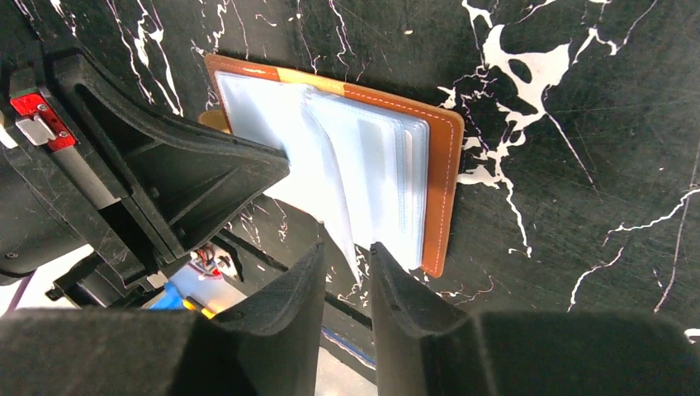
(1) how much further forward from fingertips to the wallet
Give it in mm. Digits only.
Solution: 45
(2) how much further forward from fingertips to the brown cover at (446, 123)
Give it in mm. Digits only.
Solution: 35
(3) Does the direction the gripper faces take it within 40 mm of the brown cover? Return a boolean.
Solution: false
(4) Could you work out how far sideways the hand has to go to line up with the wallet (mm)? Digits only. Positive means right.
Solution: 12
